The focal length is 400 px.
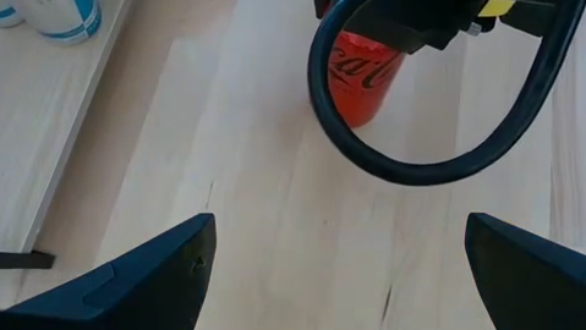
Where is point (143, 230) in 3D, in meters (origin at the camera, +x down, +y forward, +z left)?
(0.054, 0.328, 0.123)

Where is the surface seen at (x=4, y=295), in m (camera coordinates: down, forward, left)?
(0.101, 0.308, 0.223)

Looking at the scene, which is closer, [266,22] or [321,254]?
[321,254]

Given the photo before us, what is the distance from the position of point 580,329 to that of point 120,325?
7.6 cm

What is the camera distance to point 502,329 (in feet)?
0.290

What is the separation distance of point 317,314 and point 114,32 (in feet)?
0.945

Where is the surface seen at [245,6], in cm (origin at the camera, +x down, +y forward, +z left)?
(-15.8, 39.3, 4.7)

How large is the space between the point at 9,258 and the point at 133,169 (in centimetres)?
11.1

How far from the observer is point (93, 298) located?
2.41 inches

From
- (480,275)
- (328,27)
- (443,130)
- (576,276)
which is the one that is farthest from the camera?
(443,130)

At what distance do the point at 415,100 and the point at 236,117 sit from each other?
170 millimetres

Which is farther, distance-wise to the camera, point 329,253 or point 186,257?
point 329,253

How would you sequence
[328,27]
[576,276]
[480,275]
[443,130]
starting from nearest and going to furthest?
[576,276]
[480,275]
[328,27]
[443,130]

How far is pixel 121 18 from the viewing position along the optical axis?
341 millimetres

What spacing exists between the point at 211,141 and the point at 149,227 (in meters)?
0.089

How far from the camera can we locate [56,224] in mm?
325

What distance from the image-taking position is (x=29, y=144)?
29.8 centimetres

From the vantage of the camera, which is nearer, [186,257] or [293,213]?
[186,257]

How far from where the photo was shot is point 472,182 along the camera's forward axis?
357mm

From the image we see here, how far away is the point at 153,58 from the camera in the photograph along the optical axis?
370 mm

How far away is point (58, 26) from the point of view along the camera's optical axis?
0.295m

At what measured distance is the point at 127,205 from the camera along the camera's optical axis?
33.2cm

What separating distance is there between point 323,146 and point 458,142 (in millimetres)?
127
